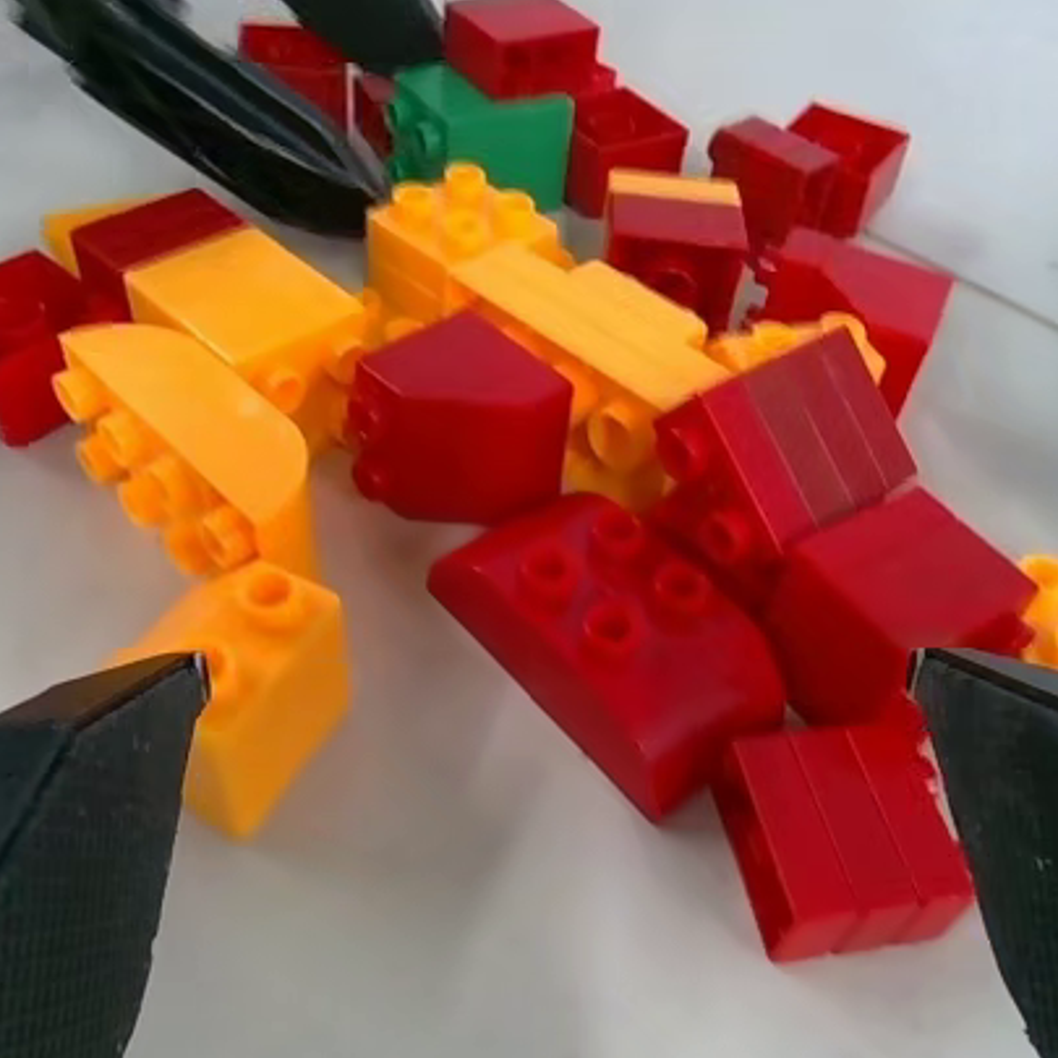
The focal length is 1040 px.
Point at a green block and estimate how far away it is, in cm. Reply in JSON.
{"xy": [445, 121], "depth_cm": 25.0}
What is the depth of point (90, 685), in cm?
8.7
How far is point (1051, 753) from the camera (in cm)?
7.8
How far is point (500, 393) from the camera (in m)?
0.18
